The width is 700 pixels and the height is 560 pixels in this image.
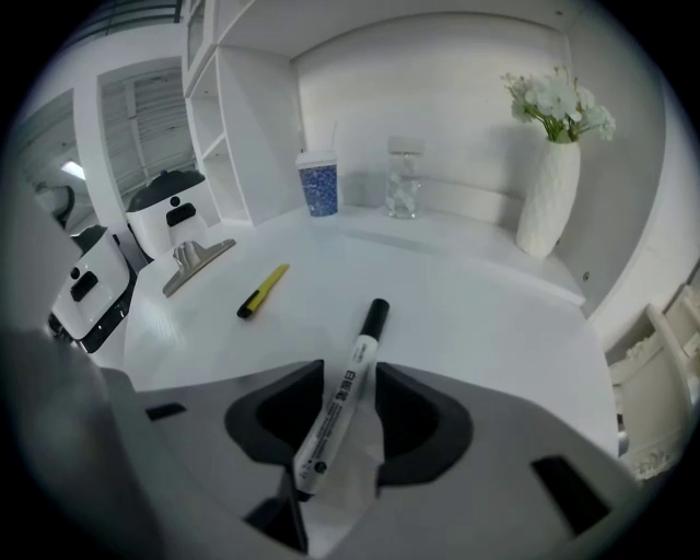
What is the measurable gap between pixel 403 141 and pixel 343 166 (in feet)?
0.820

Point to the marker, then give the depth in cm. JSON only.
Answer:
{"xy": [348, 388], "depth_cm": 9.3}

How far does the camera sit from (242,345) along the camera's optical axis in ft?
0.417

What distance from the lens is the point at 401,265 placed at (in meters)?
0.200

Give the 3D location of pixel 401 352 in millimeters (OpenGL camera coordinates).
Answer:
(38, -54, -116)

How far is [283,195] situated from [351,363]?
1.664 feet

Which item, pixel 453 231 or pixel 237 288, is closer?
pixel 237 288

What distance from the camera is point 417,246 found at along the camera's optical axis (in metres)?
0.226

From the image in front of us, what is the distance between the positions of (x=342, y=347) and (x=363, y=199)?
420 millimetres

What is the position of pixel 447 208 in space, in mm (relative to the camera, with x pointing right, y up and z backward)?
(218, 166, -327)

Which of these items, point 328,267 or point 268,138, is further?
point 268,138

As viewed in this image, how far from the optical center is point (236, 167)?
302mm

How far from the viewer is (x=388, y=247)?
233 millimetres

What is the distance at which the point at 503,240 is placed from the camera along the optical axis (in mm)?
226

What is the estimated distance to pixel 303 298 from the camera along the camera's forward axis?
0.169 m

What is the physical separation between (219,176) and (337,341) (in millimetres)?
710

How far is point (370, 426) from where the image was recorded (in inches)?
3.14

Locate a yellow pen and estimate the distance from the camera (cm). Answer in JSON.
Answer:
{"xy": [264, 290], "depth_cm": 17.3}

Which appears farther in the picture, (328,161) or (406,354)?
(328,161)
